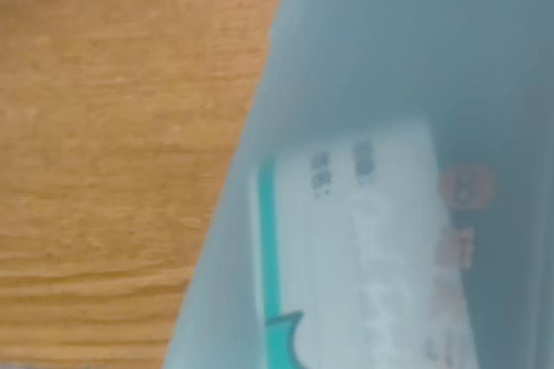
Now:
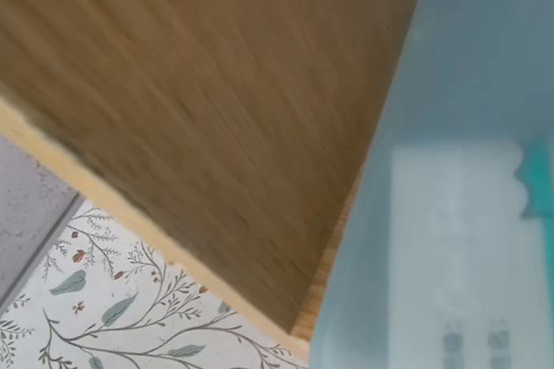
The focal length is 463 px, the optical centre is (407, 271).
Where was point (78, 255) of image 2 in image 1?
out of view
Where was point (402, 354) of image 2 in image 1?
moved
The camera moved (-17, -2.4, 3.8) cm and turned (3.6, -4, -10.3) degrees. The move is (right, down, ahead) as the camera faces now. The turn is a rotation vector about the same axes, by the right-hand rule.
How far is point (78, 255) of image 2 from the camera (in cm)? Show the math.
Match in image 1: out of view, so can't triangulate
Estimated depth ≈ 41.3 cm
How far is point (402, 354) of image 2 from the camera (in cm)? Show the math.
Match in image 1: it moved, so can't triangulate
Estimated depth ≈ 9.5 cm
